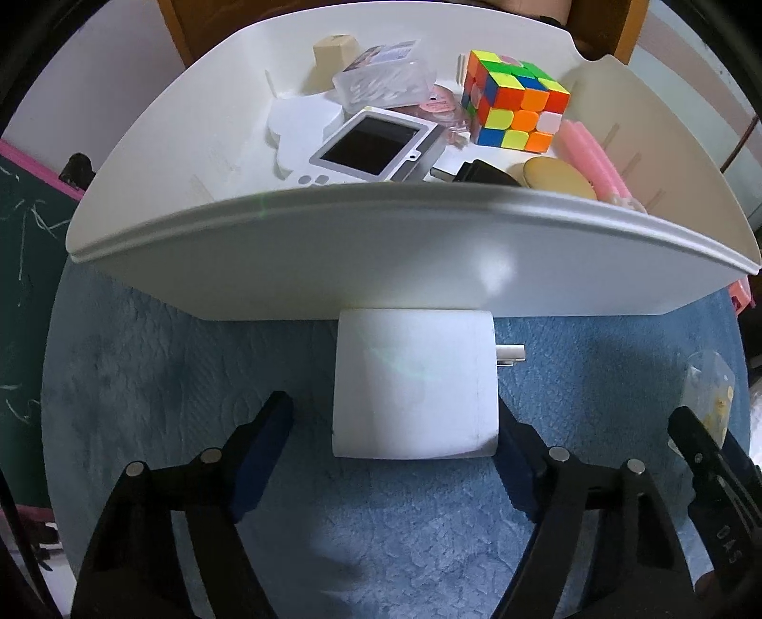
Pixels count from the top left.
Sweeping sideways from the photo's centre, which direction gets you to the edge without ever passing the white bin at 184,214, right or left?
Answer: right
After spinning the image a full circle, would the white bin at 184,214 lie right or left of centre?
Answer: left
